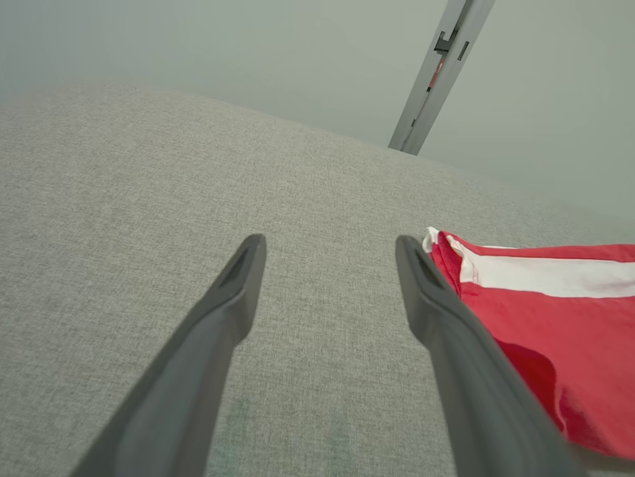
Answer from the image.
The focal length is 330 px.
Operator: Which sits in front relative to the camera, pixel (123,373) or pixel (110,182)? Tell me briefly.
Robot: Pixel (123,373) is closer to the camera.
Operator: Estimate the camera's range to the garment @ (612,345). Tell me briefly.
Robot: That's 22.5 cm.
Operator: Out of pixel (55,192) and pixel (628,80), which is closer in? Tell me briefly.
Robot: Should be pixel (55,192).
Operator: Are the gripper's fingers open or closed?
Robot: Open, with a gap between them
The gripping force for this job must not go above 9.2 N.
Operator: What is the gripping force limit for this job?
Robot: The gripping force limit is 9.2 N.
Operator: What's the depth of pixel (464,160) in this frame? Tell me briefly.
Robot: Maybe 74.1 cm.
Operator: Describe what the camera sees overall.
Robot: Two dark gripper fingers reach in from the bottom over a broad grey, fabric-like surface. A red cloth with a white band lies at the right edge, partly out of frame. Behind the surface is a plain pale background with a metal rail or post near the top.
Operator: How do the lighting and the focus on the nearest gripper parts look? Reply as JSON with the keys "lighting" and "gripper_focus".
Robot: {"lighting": "soft and even", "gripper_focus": "blurry"}
